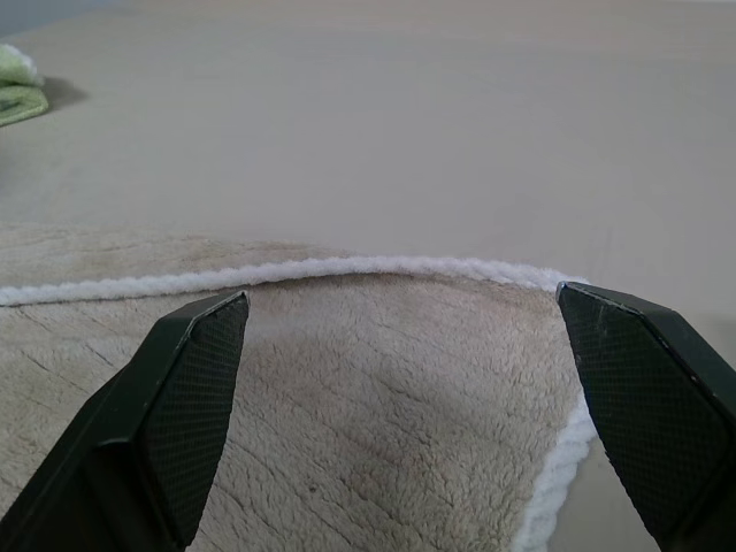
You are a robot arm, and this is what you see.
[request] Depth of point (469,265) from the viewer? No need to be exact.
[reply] 7 in
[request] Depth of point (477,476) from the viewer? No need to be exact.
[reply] 5 in
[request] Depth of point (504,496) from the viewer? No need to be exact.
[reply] 5 in
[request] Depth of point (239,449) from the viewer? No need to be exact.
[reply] 5 in
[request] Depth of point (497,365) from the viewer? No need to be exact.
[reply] 6 in
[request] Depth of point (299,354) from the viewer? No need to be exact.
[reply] 6 in
